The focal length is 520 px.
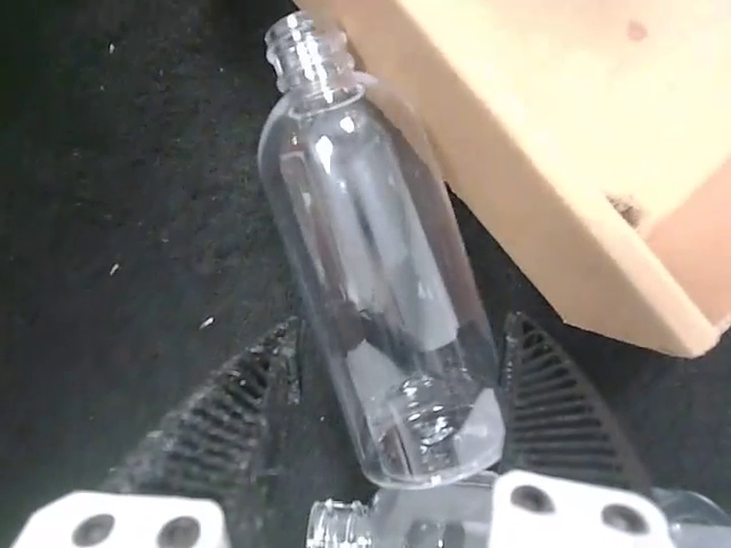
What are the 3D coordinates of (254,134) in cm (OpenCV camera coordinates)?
(-3.0, -3.8, 14.7)

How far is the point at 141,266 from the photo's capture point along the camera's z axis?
143 mm

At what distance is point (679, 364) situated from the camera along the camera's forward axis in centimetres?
16.5

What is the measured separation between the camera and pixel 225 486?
3.99 inches

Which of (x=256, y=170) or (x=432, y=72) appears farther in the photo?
(x=256, y=170)

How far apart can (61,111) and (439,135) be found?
0.100 meters

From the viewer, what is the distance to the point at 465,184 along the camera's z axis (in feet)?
0.446

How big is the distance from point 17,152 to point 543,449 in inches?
5.81

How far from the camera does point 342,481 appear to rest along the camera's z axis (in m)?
0.149

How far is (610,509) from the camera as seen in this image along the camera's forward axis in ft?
0.291

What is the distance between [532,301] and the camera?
0.155 m

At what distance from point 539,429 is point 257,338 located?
3.05 inches

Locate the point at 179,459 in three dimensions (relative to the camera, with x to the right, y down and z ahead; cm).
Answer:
(-3.6, 3.9, 10.5)

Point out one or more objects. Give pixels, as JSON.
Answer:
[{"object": "capless clear bottle", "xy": [377, 275]}]

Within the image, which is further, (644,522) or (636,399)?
(636,399)

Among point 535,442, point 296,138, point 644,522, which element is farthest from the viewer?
point 296,138

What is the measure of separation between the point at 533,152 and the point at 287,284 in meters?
0.080

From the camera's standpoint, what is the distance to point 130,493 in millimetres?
95
